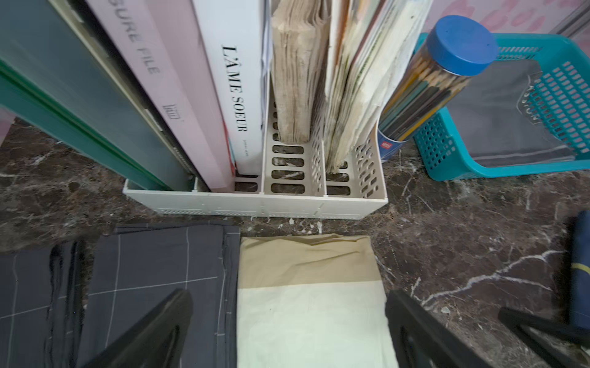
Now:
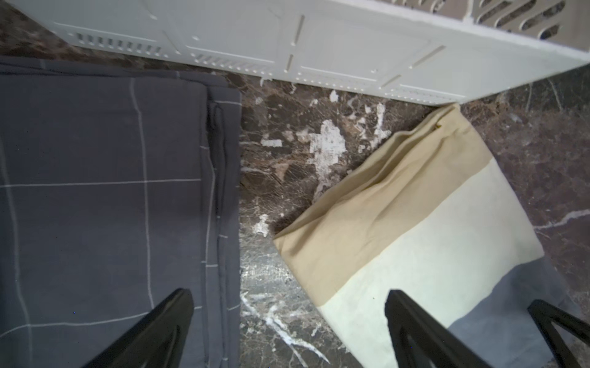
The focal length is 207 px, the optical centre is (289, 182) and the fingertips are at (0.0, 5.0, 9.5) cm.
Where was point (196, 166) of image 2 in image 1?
[215, 269]
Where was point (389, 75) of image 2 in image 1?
[312, 211]
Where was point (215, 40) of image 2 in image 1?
[227, 207]
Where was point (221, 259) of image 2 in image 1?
[226, 329]
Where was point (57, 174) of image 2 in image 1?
[140, 282]
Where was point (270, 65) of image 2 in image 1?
[254, 212]
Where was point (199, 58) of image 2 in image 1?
[219, 212]
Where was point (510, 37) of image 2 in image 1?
[346, 198]
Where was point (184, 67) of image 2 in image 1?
[212, 216]
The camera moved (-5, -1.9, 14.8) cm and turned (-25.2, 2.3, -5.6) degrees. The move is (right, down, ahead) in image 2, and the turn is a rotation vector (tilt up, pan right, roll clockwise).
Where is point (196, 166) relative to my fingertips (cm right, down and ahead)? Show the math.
Match in image 1: (215, 269)
Lens distortion: small, but non-square pixels can throw off triangulation
Estimated depth ≈ 16.4 cm
Right of the camera = (x - centre x) * depth / focal length = (196 - 289) * 16.4 / 207 = -7.4 cm
Down from the camera = (y - centre y) * depth / focal length = (166 - 182) * 16.4 / 207 = -1.3 cm
From the fingertips = (right, down, depth) - fingertips = (-7.4, -1.3, 16.4) - (0.0, 5.0, 9.5) = (-7.4, -6.3, 6.9) cm
Between the fingers? no
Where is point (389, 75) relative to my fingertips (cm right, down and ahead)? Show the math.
Match in image 1: (312, 211)
Lens distortion: small
Without the rotation = (312, 211) rotated by (25.2, -2.3, 5.6) degrees = (306, 120)
Parallax in x = 306 - 389 = -83 px
Pixels from centre = 306 - 289 = 17 px
Depth = (focal length * move right - pixels from centre * move ahead) / parallax = (207 * (-5) - 17 * 14.8) / (-83) = (-1035 - 251.6) / (-83) = -1286.6 / (-83) = 15.5 cm
Right of the camera ≈ 7.5 cm
Down from the camera ≈ -7.6 cm
From the fingertips = (right, down, depth) - fingertips = (7.5, -7.6, 15.5) - (0.0, 5.0, 9.5) = (7.5, -12.6, 6.0) cm
Between the fingers? no
